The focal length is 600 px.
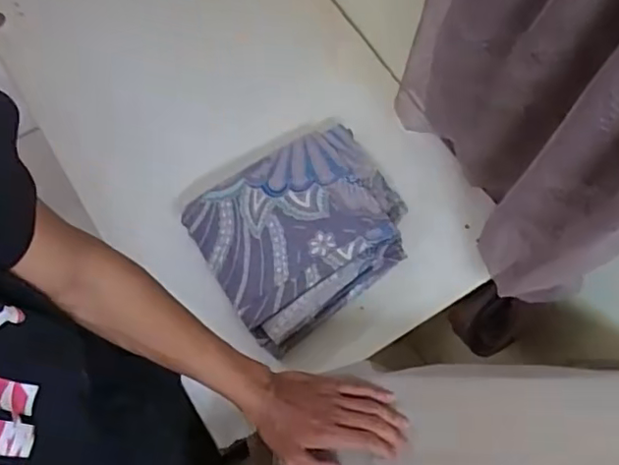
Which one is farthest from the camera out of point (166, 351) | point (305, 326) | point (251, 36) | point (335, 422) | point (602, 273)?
point (251, 36)

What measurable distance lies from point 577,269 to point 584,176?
108 millimetres

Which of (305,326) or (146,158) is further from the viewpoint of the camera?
(146,158)

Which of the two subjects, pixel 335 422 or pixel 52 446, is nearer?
pixel 52 446

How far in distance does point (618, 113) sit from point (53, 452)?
1.620 feet

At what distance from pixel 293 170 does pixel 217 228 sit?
130 millimetres

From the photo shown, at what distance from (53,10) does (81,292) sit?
2.114 ft

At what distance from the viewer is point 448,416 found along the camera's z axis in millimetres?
628

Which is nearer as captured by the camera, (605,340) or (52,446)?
(52,446)

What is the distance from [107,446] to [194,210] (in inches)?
14.56

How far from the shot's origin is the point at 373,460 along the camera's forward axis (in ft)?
1.996

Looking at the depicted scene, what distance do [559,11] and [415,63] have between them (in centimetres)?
24.1

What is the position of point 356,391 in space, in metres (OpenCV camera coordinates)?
(0.048, 0.164, 0.615)

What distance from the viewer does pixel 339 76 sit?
0.859 meters

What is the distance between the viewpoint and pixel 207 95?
2.882 feet

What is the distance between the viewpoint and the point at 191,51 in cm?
87.6

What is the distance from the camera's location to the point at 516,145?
70.0 centimetres

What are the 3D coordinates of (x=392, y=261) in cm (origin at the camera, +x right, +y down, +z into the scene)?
(10.9, 3.8, 78.7)

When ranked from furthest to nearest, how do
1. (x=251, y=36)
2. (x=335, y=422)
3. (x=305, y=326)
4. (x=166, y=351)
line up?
(x=251, y=36)
(x=305, y=326)
(x=335, y=422)
(x=166, y=351)

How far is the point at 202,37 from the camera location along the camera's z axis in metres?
0.878

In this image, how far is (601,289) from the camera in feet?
2.217

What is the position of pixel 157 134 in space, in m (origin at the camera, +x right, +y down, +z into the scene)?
(-0.228, -0.148, 0.891)

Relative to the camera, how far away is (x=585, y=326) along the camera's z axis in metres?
0.831
